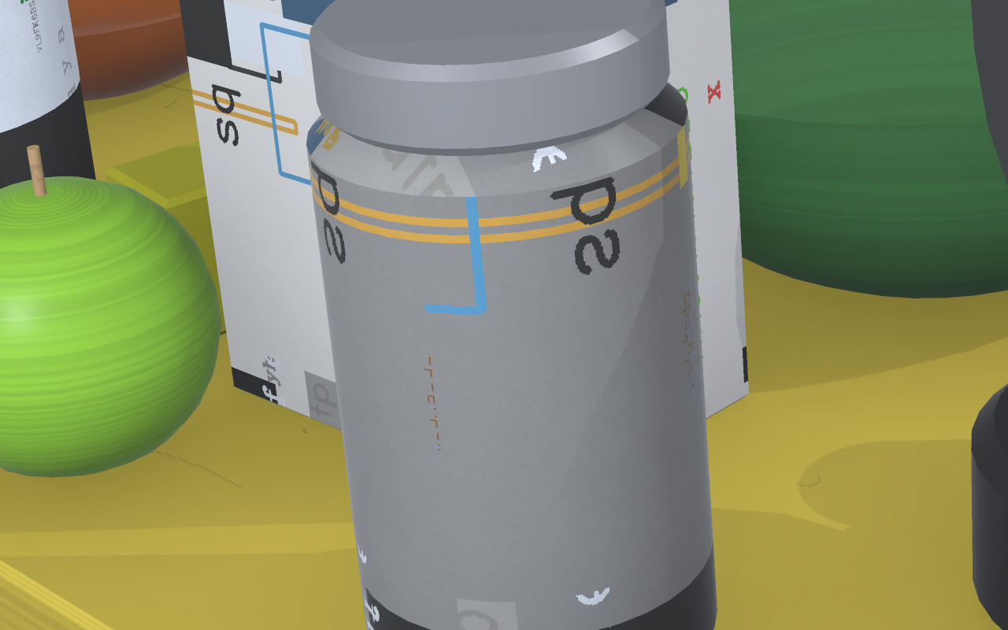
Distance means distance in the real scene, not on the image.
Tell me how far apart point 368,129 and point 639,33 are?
4.5 cm

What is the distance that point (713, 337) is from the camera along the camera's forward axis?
1.813 ft

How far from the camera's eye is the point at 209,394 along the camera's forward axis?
59.0 centimetres

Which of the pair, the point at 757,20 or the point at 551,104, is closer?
the point at 551,104

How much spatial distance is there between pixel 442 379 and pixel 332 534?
0.107m

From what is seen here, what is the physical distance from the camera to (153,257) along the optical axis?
537mm

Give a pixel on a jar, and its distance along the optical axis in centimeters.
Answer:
[514, 313], 42.2 centimeters

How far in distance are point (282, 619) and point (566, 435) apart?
9.4 centimetres

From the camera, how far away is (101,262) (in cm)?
52.9

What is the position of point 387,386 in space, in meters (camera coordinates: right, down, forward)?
(-0.019, 0.012, 0.436)

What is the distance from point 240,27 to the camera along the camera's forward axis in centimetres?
54.1

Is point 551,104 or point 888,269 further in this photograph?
point 888,269

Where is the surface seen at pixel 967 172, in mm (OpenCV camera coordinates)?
(93, -29, 539)

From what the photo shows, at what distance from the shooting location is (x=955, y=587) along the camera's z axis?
0.491m

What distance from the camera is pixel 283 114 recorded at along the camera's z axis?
54.1 cm

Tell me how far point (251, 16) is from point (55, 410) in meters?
0.088

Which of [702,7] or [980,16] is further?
[702,7]

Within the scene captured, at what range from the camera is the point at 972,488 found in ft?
1.560
